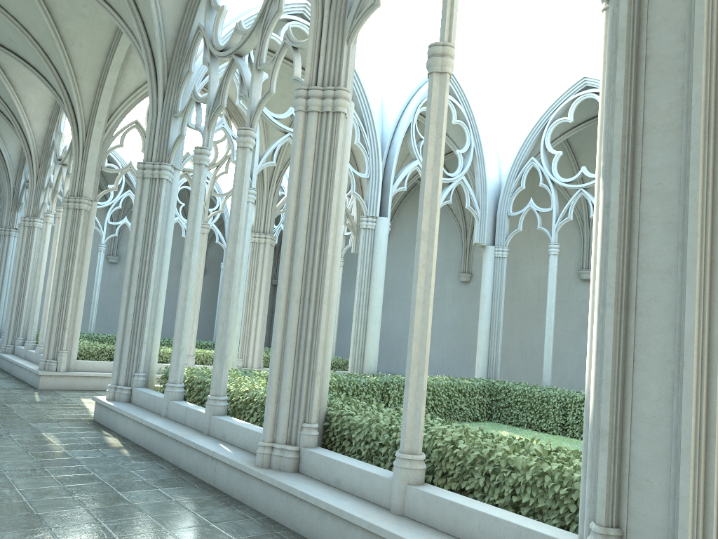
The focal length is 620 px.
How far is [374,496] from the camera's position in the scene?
4902 mm

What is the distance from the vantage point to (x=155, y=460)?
286 inches

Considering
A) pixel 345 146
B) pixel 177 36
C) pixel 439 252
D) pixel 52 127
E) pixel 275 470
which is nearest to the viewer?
pixel 275 470

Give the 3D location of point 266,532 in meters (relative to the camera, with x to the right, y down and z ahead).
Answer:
(-0.75, 2.15, 5.08)

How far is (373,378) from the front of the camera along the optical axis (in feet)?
37.4

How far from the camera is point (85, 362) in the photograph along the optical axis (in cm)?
1352

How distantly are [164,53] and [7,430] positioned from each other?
5.96m

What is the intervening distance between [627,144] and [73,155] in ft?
42.2

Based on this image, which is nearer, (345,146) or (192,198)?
(345,146)

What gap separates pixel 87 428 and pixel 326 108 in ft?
19.5

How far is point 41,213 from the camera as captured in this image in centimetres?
1696

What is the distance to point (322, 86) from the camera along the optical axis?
6.28m

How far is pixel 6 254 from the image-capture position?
19625mm

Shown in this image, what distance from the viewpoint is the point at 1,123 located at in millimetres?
18978

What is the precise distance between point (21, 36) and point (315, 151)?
35.1 ft

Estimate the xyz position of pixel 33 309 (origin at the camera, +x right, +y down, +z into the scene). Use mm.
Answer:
(-8172, 994, 15602)

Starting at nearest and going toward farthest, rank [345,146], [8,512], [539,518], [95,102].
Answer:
[539,518]
[8,512]
[345,146]
[95,102]

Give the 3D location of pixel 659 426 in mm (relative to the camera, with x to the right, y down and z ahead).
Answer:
(1498, 781, 3100)

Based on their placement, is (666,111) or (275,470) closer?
(666,111)

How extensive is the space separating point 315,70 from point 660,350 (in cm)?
445

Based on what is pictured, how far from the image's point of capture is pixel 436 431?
207 inches

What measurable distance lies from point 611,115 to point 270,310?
28.2 meters

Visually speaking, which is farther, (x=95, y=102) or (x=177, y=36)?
(x=95, y=102)
